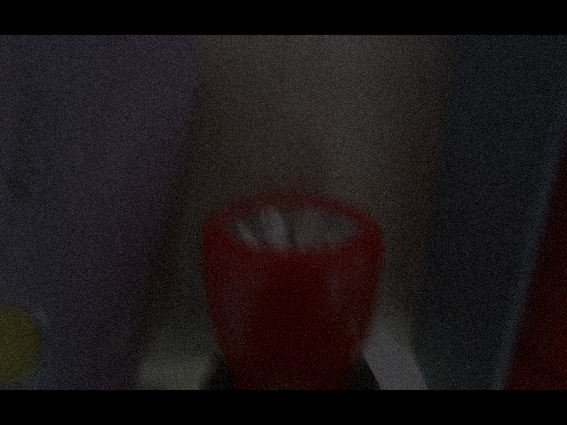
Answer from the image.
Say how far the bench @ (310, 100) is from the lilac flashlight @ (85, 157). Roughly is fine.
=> 6 cm.
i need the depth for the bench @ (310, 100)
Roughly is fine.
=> 8 cm.
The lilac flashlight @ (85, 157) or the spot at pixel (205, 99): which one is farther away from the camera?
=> The spot at pixel (205, 99).
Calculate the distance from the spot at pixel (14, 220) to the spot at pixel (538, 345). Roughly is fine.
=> 13 cm.
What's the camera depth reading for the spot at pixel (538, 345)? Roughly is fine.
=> 7 cm.
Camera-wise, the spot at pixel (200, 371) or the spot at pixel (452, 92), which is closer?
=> The spot at pixel (452, 92).
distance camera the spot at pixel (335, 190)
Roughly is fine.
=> 8 cm.
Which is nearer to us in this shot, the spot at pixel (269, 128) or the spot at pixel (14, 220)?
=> The spot at pixel (14, 220).
